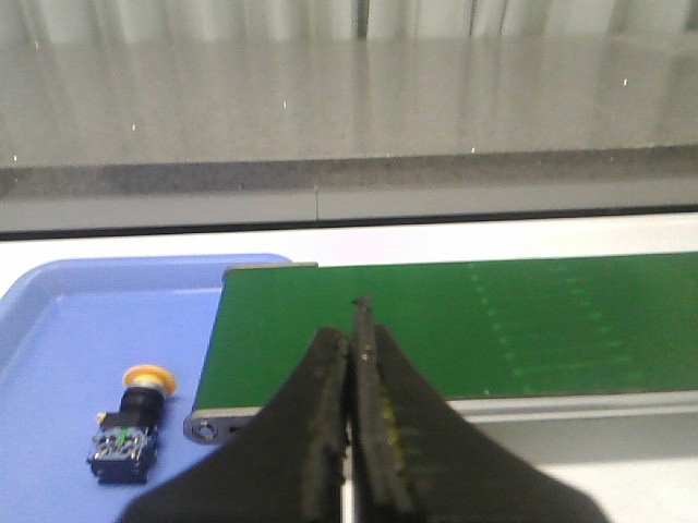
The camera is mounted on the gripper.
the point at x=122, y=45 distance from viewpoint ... 106.2 centimetres
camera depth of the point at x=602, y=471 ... 36.7 centimetres
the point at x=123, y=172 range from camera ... 57.5 centimetres
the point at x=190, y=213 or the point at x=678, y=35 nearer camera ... The point at x=190, y=213
